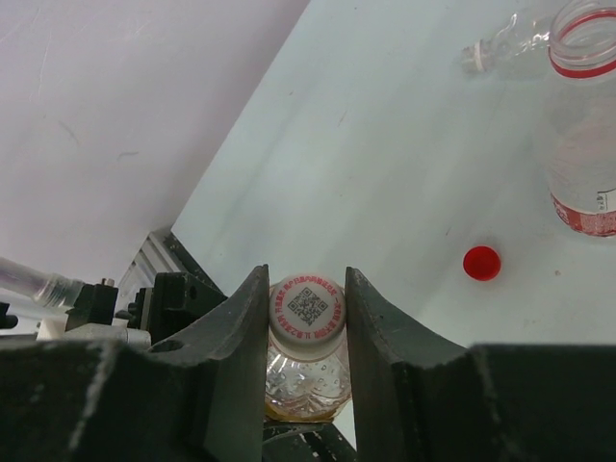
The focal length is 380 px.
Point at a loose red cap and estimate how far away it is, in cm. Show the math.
Position in the image: (481, 263)
Edges: (469, 250), (495, 276)
Span in pixels = √((495 - 469)² + (276 - 250)²) = 37 px
Physical span ≈ 3.4 cm
Depth = focal length · physical span / span in pixels = 380 · 3.4 / 37 = 34.9 cm
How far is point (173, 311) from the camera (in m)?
0.198
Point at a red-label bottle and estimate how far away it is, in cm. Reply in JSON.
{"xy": [582, 144], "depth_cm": 19.2}
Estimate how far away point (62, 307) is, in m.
0.135
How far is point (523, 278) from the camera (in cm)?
33.4
